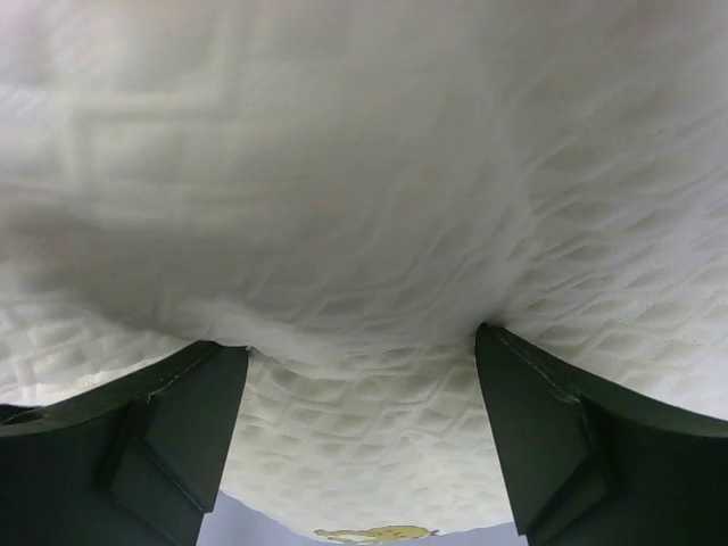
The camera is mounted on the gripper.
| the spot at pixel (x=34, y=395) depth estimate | 13.3 cm |
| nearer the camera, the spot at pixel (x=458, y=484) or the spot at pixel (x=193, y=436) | the spot at pixel (x=193, y=436) |
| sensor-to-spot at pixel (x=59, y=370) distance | 13.0 cm |
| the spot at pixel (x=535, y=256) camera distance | 12.1 cm |
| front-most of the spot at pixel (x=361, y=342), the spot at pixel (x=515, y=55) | the spot at pixel (x=515, y=55) |
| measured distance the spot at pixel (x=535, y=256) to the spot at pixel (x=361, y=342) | 5.4 cm |
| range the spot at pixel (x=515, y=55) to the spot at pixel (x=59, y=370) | 14.5 cm |
